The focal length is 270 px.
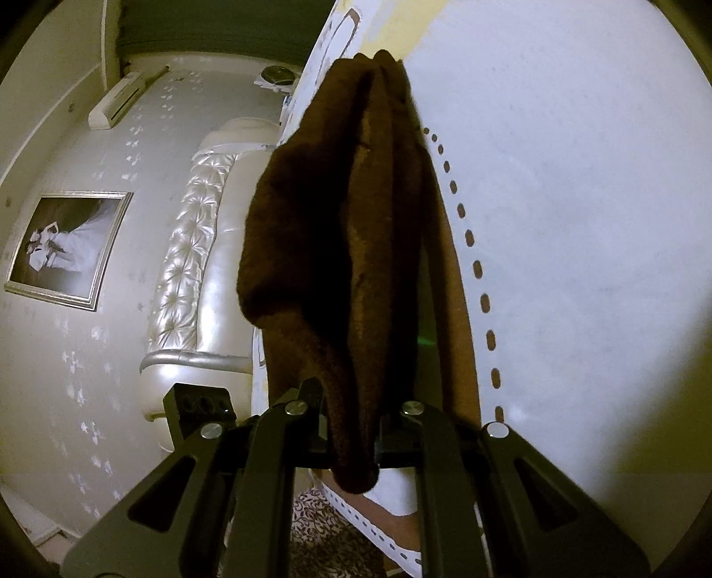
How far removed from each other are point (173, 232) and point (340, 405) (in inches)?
56.74

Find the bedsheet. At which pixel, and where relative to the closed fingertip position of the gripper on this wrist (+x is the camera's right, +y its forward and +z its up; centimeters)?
(578,222), offset (5.2, -8.2, 5.1)

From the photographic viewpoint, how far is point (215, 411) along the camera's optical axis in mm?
236

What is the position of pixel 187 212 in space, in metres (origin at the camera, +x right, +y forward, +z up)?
(-0.877, 1.204, 0.381)

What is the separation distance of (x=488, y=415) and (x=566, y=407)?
0.03 metres

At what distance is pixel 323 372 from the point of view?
9.2cm

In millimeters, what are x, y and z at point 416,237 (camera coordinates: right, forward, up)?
(26, 112, 20)

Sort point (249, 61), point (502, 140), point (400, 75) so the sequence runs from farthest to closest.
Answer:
1. point (249, 61)
2. point (400, 75)
3. point (502, 140)

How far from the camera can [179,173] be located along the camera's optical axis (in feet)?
4.79

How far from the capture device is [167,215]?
4.423ft

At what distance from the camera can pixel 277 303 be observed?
4.00 inches

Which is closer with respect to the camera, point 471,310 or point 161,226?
point 471,310

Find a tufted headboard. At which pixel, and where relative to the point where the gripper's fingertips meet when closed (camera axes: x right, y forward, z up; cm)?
(192, 240), offset (-78.7, 101.6, 25.3)

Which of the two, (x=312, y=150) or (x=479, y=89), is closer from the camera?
(x=479, y=89)

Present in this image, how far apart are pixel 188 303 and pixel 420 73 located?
3.897 ft

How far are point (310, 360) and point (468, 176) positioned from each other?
86 mm

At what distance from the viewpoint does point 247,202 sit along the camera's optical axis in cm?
124.9

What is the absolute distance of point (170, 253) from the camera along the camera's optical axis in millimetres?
1109

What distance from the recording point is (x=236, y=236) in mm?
1167
